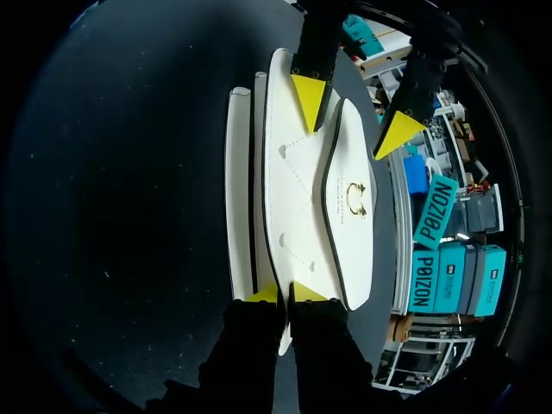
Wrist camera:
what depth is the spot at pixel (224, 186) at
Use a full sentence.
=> Looking through the camera, the spot at pixel (224, 186) is about 11.8 centimeters away.
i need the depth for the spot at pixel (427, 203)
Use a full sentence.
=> The image puts the spot at pixel (427, 203) at a depth of 67.8 centimeters.
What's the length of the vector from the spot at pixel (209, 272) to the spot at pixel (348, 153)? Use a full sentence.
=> The 3D distance between the spot at pixel (209, 272) and the spot at pixel (348, 153) comes to 14.4 centimeters.
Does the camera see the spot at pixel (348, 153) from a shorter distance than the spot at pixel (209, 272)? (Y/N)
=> N
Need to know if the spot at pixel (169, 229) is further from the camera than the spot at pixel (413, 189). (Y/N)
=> N
